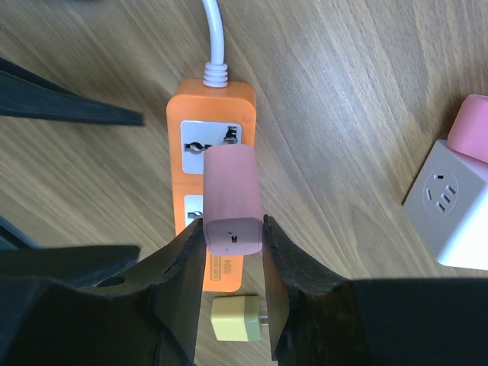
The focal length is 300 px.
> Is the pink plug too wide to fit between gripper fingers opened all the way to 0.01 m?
Yes.
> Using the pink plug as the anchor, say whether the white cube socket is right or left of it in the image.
Right.
